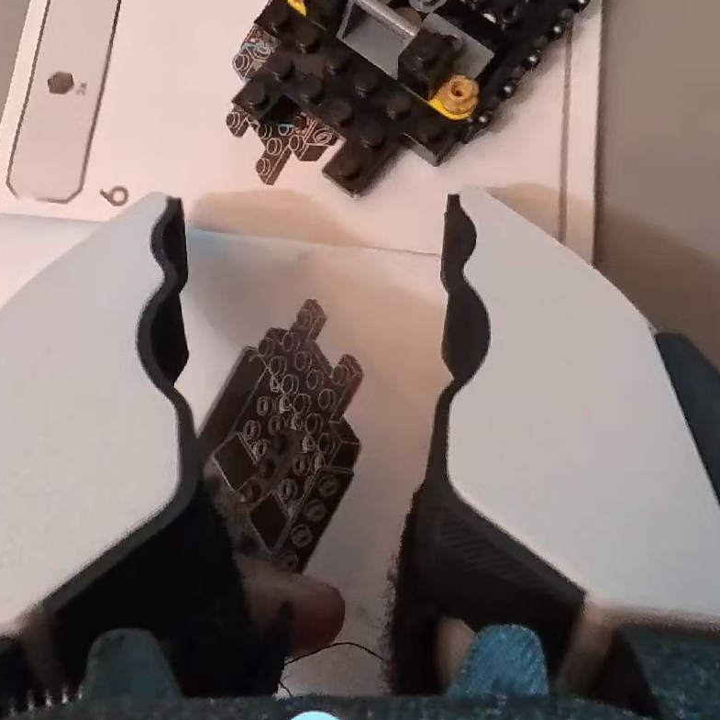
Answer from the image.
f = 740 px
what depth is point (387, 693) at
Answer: 14.3 centimeters
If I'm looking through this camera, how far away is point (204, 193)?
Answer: 15.1 centimeters
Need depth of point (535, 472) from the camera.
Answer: 7.9 centimeters
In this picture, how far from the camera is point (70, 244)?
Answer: 15.1 centimeters
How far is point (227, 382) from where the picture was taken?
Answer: 14.7 centimeters
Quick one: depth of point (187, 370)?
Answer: 14.8 centimeters
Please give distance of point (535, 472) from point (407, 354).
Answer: 6.9 centimeters
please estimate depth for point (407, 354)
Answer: 14.6 centimeters
